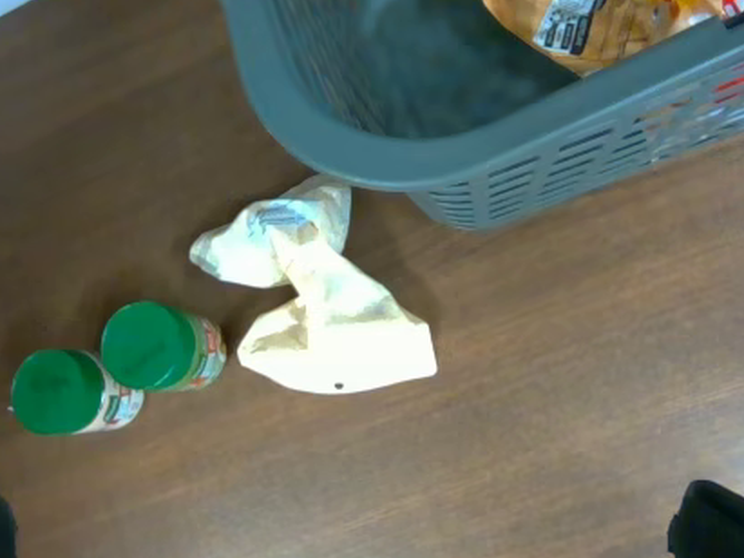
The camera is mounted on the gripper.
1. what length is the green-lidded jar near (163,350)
approximately 9.6 centimeters
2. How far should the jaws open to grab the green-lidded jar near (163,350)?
approximately 6.2 centimeters
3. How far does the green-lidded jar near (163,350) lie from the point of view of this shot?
approximately 43.0 centimeters
